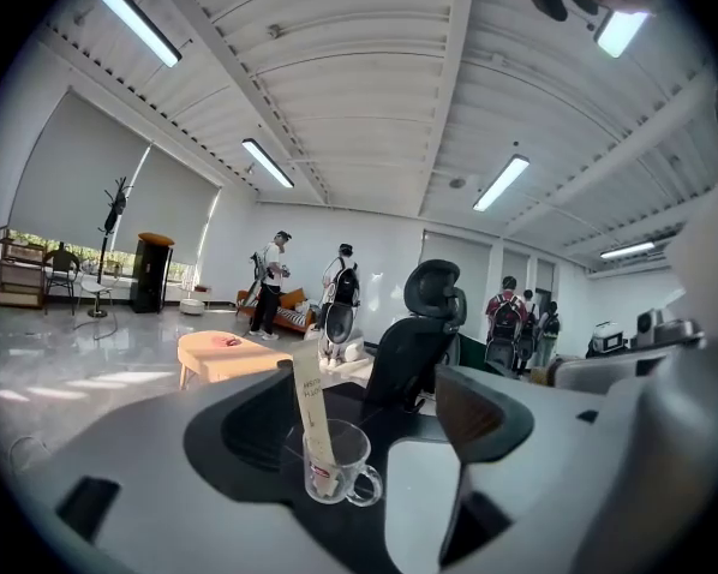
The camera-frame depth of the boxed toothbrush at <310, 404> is 0.19 m.
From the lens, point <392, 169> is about 2.37 m away.
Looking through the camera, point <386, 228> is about 3.57 m away.
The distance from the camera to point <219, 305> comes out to 3.58 m.
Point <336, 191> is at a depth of 3.36 m.
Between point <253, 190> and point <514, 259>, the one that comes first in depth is point <514, 259>.
